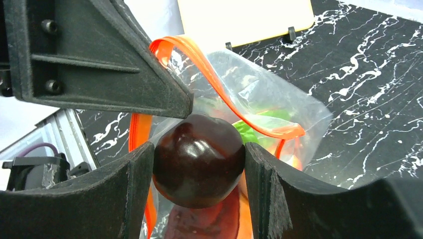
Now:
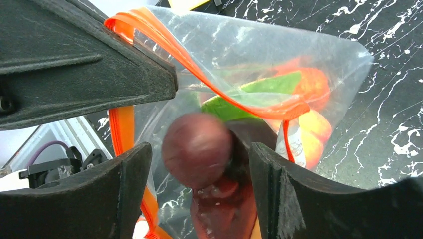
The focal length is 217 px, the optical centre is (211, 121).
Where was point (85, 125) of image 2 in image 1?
[78, 138]
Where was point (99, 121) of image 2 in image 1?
[95, 136]
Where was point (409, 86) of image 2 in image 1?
[390, 144]
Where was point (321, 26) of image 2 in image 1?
[316, 85]
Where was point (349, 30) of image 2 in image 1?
[339, 92]
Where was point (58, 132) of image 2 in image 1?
[49, 140]
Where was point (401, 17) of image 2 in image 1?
[381, 89]
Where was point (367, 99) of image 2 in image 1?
[354, 151]
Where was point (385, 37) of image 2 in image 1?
[369, 101]
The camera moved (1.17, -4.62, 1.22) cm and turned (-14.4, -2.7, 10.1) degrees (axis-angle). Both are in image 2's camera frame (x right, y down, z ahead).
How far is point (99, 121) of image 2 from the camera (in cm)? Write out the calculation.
Same point in image 1: (95, 136)
Lens distortion: small
Corrected for the turn = (95, 136) rotated by (14.4, 2.7, -10.1) degrees = (107, 101)
Shift in y = 101 - 121 = -20 px
Pixels from centre = 101 - 121 = -20 px
Depth = (focal length * move down - pixels from centre * move ahead) / shift = (217 * (-4.62) - (-20) * 1.22) / (-20) = (-1002.54 - (-24.4)) / (-20) = -978.14 / (-20) = 48.9 cm
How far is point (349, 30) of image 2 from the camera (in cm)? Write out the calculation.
Same point in image 1: (339, 92)
Lens distortion: small
Corrected for the turn = (339, 92) rotated by (14.4, 2.7, -10.1) degrees = (352, 5)
Shift in y = 5 - 30 = -25 px
Pixels from centre = 5 - 121 = -116 px
Depth = (focal length * move down - pixels from centre * move ahead) / shift = (217 * (-4.62) - (-116) * 1.22) / (-25) = (-1002.54 - (-141.52)) / (-25) = -861.02 / (-25) = 34.4 cm
